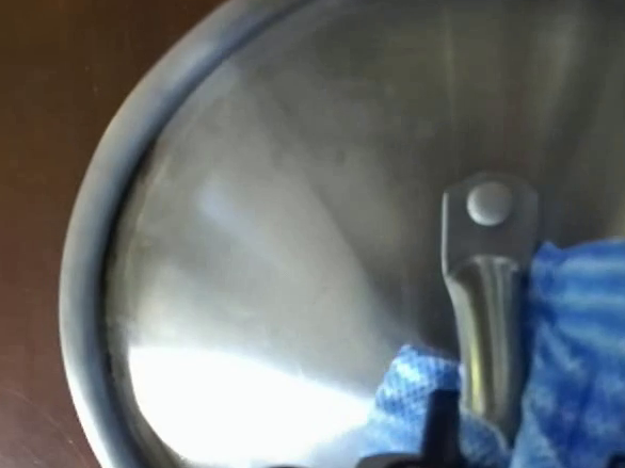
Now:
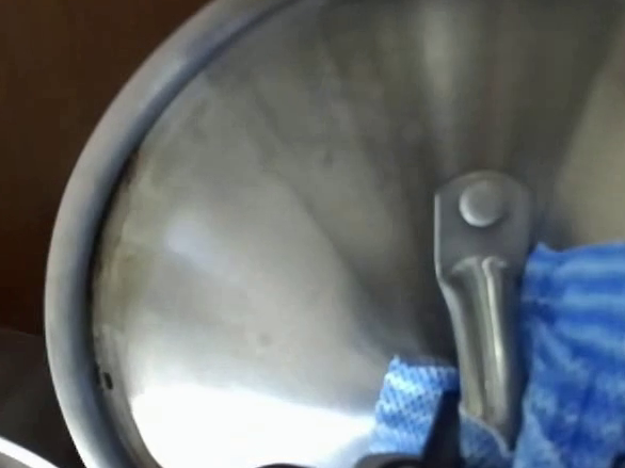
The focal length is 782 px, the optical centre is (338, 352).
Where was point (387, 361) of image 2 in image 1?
moved
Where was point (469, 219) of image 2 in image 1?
moved
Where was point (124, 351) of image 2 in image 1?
moved
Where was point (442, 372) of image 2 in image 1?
moved
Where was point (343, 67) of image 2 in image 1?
moved
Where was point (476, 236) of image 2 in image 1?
moved
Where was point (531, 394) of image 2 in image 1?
moved
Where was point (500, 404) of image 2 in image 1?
moved
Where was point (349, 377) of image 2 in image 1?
moved
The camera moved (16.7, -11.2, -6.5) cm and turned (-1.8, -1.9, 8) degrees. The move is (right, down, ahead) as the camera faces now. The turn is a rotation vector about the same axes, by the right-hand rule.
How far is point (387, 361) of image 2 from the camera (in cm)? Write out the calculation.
In image 1: it moved, so can't triangulate
Depth ≈ 17.8 cm
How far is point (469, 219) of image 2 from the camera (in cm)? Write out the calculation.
In image 1: it moved, so can't triangulate
Depth ≈ 16.0 cm
